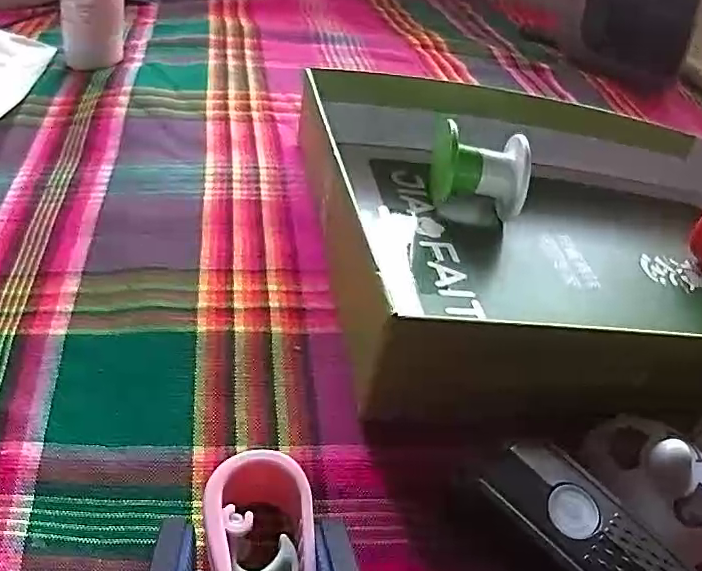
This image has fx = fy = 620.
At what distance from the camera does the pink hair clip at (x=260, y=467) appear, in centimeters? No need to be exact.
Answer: Approx. 12 centimeters.
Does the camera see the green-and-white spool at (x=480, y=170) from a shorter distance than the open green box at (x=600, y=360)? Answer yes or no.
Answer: No.
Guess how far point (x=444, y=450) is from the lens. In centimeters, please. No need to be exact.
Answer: Approx. 15 centimeters.
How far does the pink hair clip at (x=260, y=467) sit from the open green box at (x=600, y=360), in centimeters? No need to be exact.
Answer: Approx. 9 centimeters.
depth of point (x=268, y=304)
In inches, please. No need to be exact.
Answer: Approx. 7 inches.
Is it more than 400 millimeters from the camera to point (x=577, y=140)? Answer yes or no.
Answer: No.
